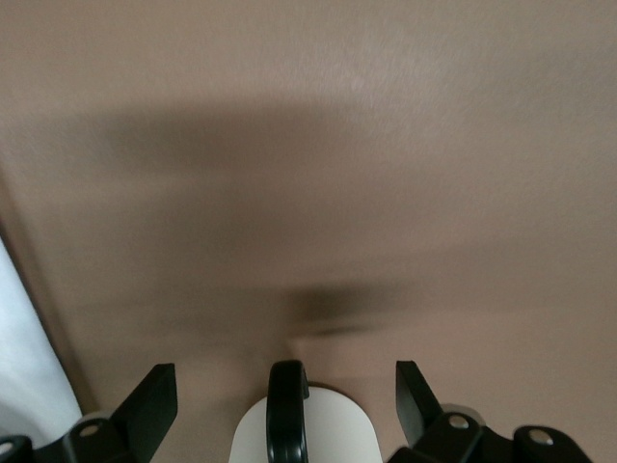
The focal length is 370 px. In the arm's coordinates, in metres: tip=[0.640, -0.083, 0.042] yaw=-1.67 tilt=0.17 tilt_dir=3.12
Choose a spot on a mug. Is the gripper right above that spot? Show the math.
Mug: at (327, 434)
Spot straight below the gripper: (289, 316)
Offset right in the image ≈ 0.019 m
Offset up in the image ≈ -0.049 m
Image right, in the arm's axes = (cos(yaw), sin(yaw)) = (cos(-1.67), sin(-1.67)) = (-0.099, -0.995)
Image up, in the arm's axes = (-sin(yaw), cos(yaw)) = (0.995, -0.099)
Move = offset right · image right + offset up · image up = 0.019 · (-0.099, -0.995) + (-0.049) · (0.995, -0.099) = (-0.051, -0.014) m
Goal = tip + move = (0.640, -0.083) + (-0.051, -0.014) = (0.589, -0.097) m
Length of the move = √((-0.051)² + (-0.014)²) = 0.053 m
Lined up (within 0.02 m)? 0.053 ≥ 0.02, so no
